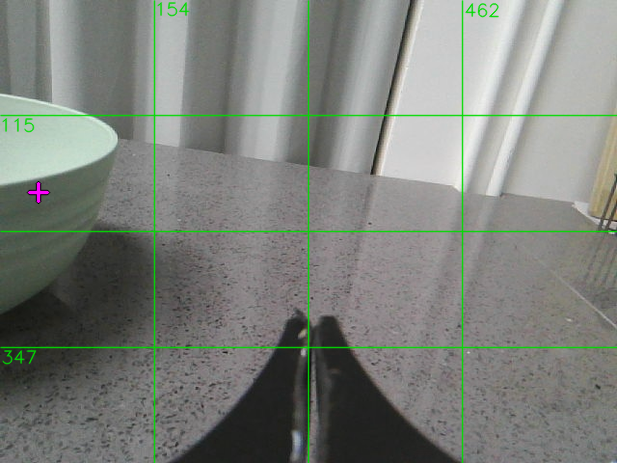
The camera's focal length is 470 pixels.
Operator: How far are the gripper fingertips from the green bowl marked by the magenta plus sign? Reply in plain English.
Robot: Roughly 142 millimeters.
